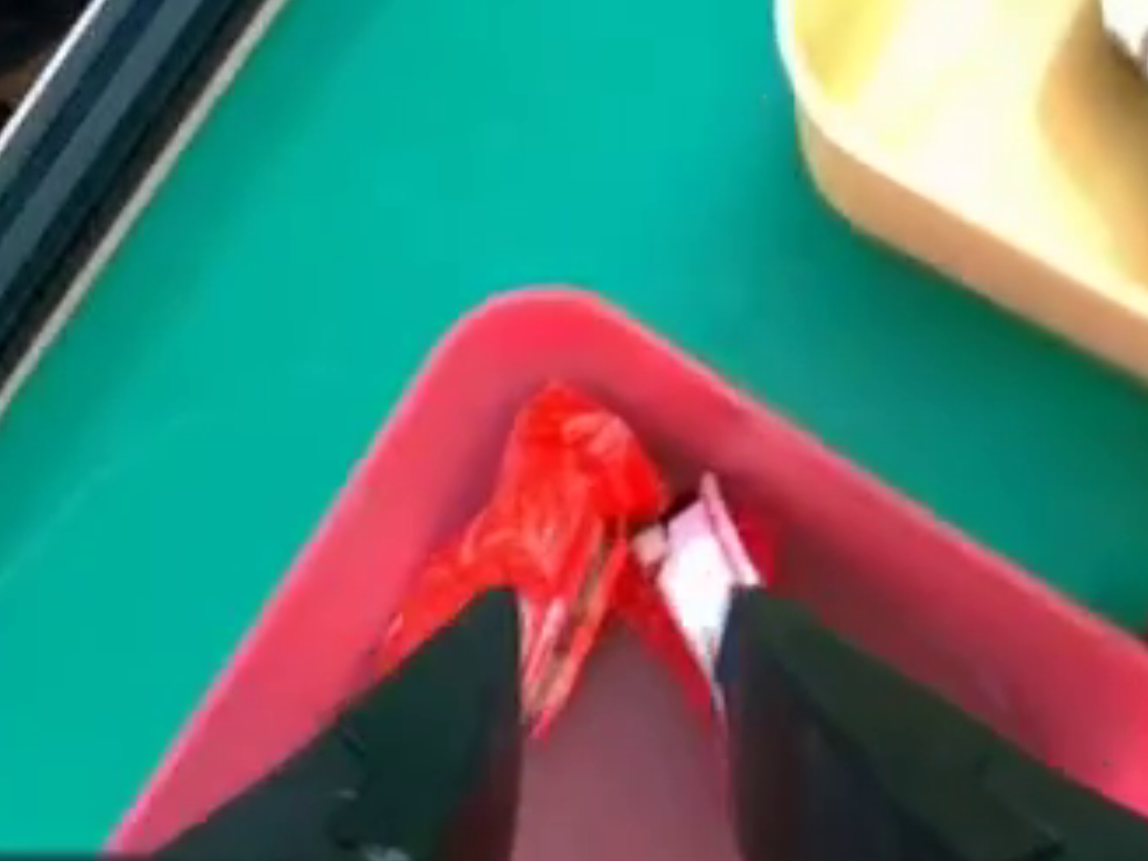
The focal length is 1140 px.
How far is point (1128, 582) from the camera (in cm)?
21.3
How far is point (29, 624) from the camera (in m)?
0.249
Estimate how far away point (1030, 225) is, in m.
0.219
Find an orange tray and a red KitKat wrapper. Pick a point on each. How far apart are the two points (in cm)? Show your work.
Orange tray: pixel (988, 131), depth ~ 22.3 cm
Red KitKat wrapper: pixel (544, 547), depth ~ 20.6 cm
Offset in the image plane ~ 12.0 cm
Depth offset = 22.3 - 20.6 = 1.7 cm
Straight-line distance = sqrt(offset in the image plane**2 + depth offset**2) = sqrt(12.0**2 + 1.7**2) = 12.1 cm
